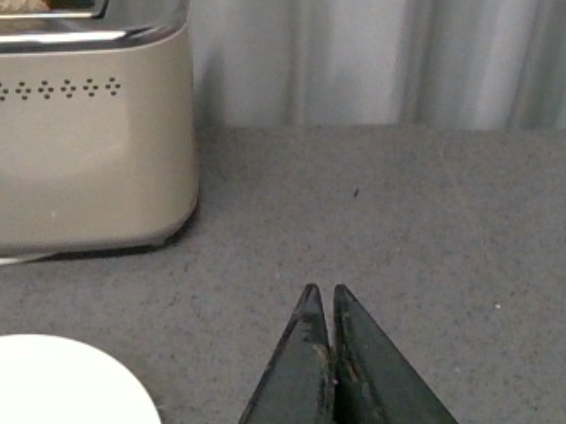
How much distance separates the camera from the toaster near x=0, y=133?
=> about 16.6 in
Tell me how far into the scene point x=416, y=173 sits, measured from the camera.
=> about 24.2 in
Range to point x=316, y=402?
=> about 3.0 in
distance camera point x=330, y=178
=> about 23.7 in
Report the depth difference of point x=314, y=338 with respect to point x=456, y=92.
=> about -23.7 in
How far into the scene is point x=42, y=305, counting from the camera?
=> about 18.5 in
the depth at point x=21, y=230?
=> about 18.7 in
